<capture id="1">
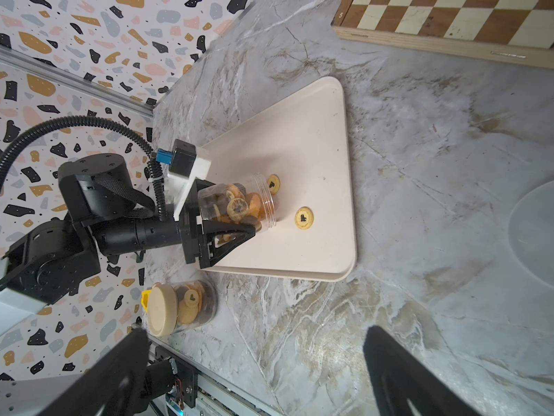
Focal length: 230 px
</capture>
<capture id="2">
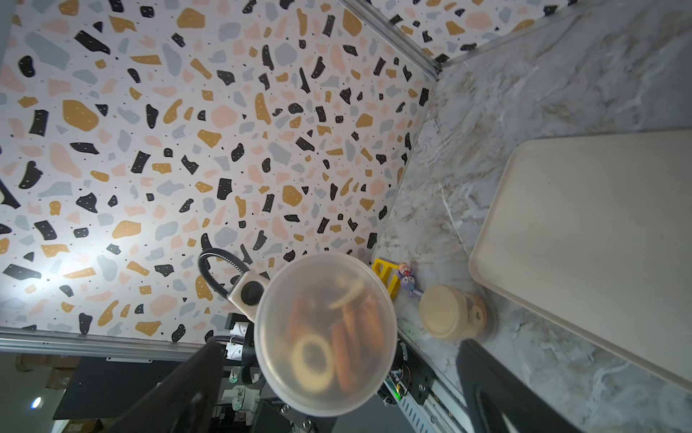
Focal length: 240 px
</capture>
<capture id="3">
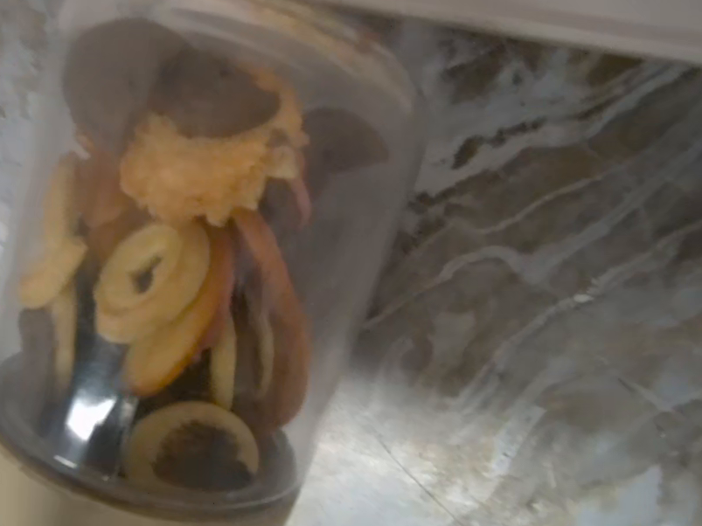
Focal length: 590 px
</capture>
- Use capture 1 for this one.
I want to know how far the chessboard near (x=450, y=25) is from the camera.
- About 236mm.
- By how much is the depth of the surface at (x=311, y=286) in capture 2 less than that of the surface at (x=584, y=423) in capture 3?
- 27mm.
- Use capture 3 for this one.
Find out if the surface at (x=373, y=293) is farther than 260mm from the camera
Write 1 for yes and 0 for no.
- 0
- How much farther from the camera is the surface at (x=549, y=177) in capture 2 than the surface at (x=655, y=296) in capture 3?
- 238mm.
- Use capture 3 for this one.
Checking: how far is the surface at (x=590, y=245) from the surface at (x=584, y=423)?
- About 46mm.
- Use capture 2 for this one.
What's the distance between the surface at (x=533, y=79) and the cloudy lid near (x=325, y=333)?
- About 624mm.
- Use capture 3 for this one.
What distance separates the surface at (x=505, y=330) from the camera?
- About 178mm.
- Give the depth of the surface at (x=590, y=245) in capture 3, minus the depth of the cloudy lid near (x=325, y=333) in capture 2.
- 34mm.
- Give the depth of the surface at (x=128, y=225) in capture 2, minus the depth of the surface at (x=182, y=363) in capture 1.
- 90mm.
